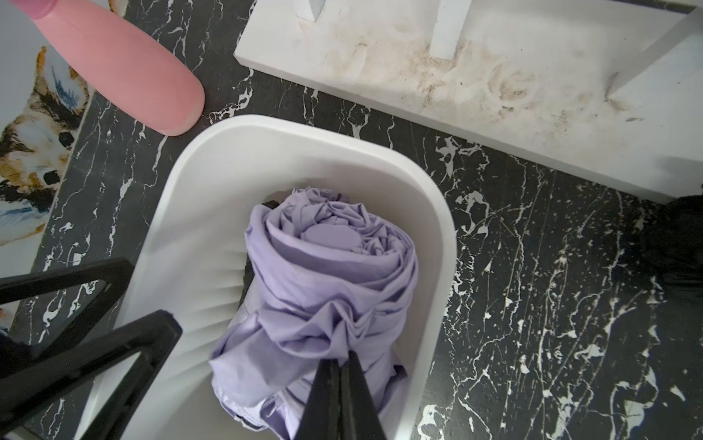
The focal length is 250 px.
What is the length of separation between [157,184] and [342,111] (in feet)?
0.804

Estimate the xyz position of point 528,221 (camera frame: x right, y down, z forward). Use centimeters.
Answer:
(17.5, -0.1, 22.8)

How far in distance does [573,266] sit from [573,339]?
5.8 cm

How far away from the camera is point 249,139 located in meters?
0.148

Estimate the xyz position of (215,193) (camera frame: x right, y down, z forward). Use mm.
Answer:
(-86, -19, 168)

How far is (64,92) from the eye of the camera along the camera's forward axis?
1.227 feet

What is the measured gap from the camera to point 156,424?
0.177 meters

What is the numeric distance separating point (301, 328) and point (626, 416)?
0.286 meters

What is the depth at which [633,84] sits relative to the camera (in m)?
0.200

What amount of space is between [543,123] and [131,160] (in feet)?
1.537

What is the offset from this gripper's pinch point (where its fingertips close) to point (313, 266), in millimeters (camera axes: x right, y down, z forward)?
(-13, -33, 13)

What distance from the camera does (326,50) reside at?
27.6cm

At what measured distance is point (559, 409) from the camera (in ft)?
0.673

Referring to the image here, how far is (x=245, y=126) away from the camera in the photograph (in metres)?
0.140

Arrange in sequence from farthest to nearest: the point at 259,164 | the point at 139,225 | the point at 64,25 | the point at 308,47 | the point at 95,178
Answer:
1. the point at 95,178
2. the point at 139,225
3. the point at 308,47
4. the point at 64,25
5. the point at 259,164

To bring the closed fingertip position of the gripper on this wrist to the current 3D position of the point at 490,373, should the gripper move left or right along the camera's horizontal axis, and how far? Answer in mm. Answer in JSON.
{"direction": "right", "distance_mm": 132}

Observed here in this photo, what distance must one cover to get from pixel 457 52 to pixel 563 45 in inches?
3.69

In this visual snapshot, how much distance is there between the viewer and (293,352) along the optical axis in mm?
92

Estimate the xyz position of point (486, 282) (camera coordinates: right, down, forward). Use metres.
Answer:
(0.135, 0.052, 0.228)

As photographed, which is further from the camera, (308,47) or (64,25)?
(308,47)

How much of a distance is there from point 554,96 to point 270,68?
29.4 cm

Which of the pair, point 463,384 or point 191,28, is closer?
point 463,384

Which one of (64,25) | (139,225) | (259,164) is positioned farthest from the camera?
(139,225)

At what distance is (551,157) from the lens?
0.722 feet

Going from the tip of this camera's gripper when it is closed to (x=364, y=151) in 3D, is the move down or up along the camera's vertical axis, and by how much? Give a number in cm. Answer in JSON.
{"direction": "up", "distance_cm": 8.3}

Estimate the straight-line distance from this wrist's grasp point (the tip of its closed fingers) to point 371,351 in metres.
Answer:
0.015
